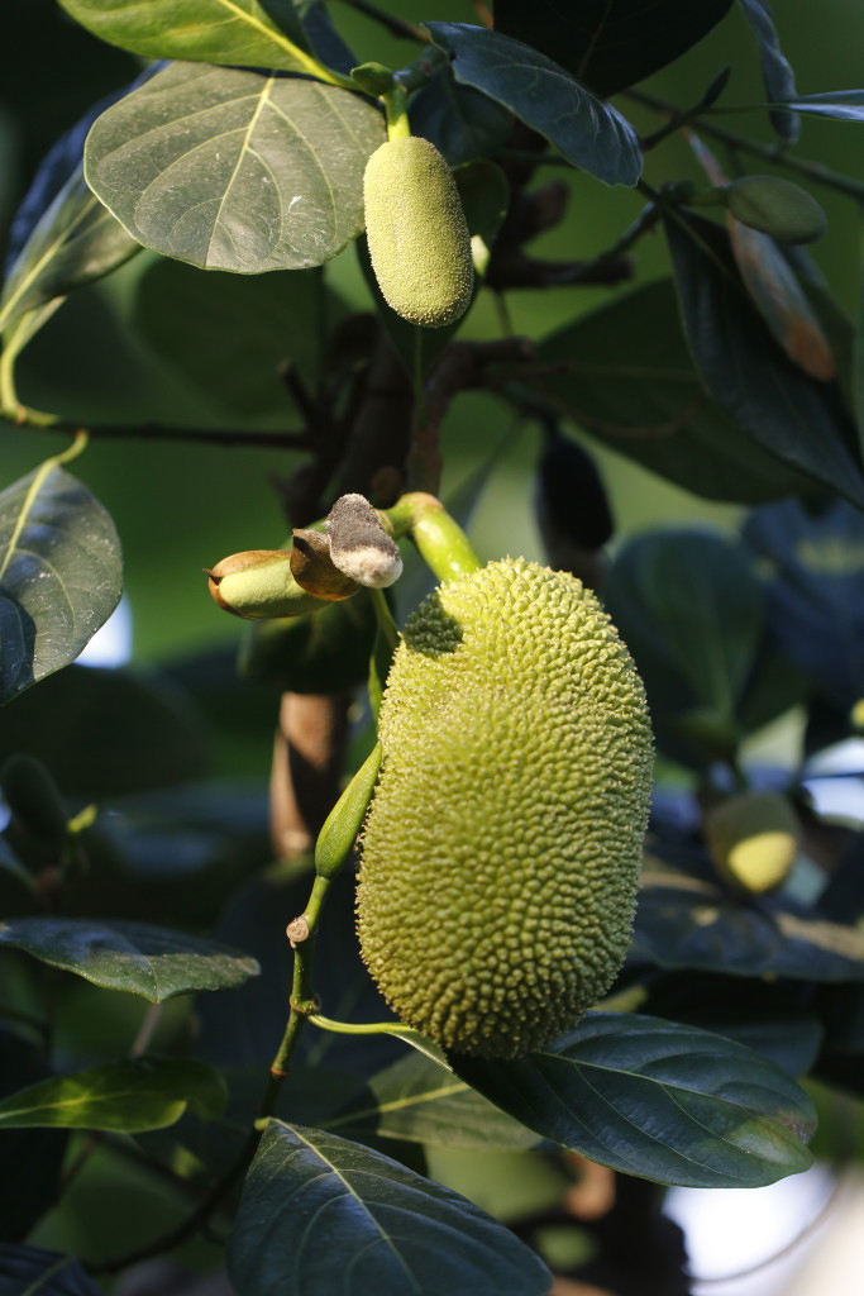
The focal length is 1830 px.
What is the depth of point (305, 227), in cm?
65.5
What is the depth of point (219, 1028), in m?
0.879
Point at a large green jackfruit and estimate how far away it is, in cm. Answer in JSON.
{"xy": [505, 811], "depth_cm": 58.0}
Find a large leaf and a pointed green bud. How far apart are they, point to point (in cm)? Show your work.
Large leaf: at (655, 1100), depth ≈ 66.9 cm
Pointed green bud: at (345, 818), depth ≈ 59.4 cm
Difference across the image ≈ 15.5 cm
Depth difference = 66.9 - 59.4 = 7.5 cm
Total distance = √(difference across the image² + depth difference²) = √(15.5² + 7.5²) = 17.2 cm
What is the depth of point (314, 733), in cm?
88.5
